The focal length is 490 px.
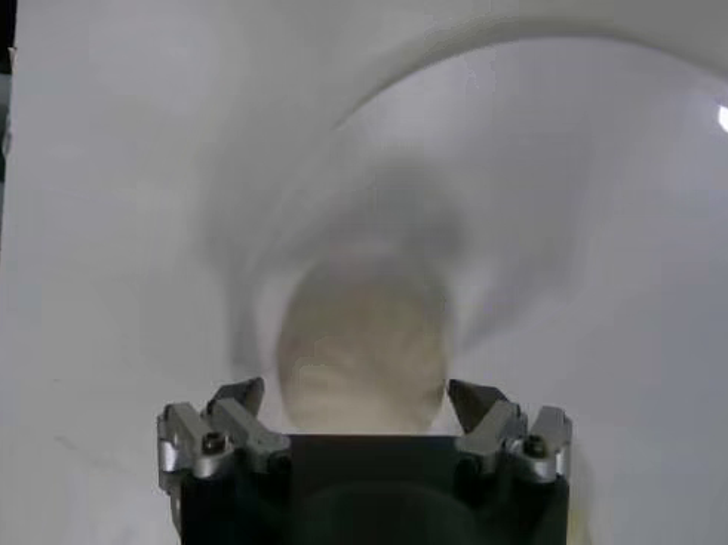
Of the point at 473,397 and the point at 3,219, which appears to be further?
the point at 3,219

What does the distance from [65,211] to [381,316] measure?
6.95 inches

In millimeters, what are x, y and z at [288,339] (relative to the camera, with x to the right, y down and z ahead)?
(-38, 33, 237)

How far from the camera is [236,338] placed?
0.23m

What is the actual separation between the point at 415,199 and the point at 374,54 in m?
0.08

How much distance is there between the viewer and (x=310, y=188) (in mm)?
227

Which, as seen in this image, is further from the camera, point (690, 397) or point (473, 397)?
point (690, 397)

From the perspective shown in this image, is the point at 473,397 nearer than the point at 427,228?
Yes

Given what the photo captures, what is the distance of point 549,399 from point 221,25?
0.844 ft

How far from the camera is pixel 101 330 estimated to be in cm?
25.1

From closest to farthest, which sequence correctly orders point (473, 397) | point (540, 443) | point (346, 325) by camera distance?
point (540, 443), point (473, 397), point (346, 325)

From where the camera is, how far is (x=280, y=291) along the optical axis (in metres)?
0.23

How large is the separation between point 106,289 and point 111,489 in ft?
0.36

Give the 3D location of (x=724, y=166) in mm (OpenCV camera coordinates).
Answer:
(173, -51, 243)

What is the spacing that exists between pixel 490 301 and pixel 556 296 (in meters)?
0.03

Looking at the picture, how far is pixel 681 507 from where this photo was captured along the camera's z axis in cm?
26.1

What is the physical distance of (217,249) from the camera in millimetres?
251

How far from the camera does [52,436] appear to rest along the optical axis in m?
0.25

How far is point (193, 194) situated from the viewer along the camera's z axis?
0.25m

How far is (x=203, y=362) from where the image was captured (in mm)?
253

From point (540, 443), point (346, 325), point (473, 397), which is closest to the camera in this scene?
point (540, 443)

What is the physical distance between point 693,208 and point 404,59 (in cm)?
16.1

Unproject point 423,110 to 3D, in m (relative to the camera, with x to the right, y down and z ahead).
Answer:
(0.027, -0.075, 0.228)
